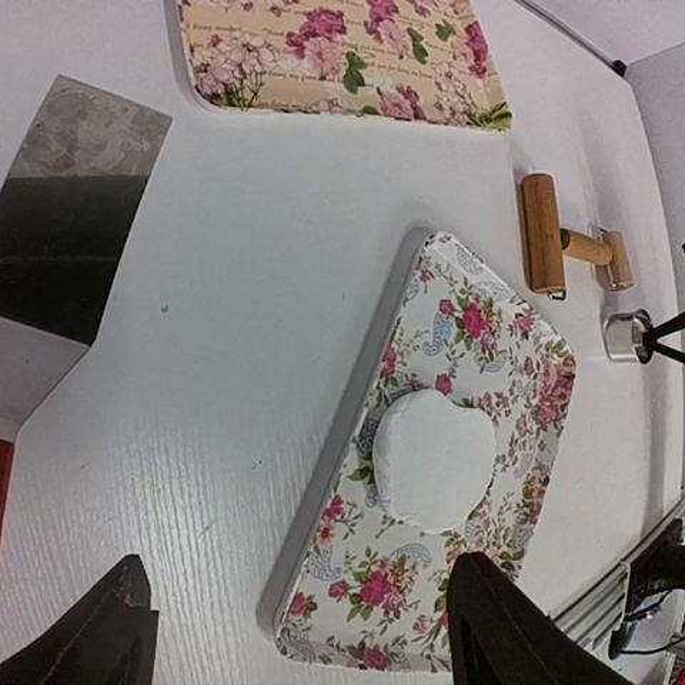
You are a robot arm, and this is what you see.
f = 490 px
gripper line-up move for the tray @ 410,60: Right by 3.2 in, up by 5.4 in
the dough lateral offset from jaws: Right by 3.3 in
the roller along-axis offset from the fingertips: 12.4 in
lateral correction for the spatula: Left
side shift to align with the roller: Right by 8.2 in
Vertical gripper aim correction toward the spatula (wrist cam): Up
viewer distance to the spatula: 8.5 in
